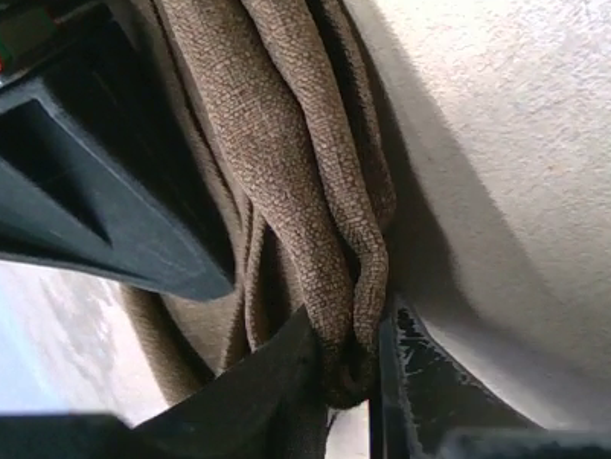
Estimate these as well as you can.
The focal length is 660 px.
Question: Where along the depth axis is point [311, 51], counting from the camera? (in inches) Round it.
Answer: Roughly 5 in.

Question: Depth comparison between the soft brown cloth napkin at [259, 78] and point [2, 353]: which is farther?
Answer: I think point [2, 353].

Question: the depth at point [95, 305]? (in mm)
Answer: Approximately 378 mm.

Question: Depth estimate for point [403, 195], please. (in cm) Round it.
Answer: It's 14 cm away.

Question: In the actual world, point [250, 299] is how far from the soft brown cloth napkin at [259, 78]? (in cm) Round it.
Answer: Looks like 6 cm.

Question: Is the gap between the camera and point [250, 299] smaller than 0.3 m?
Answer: yes

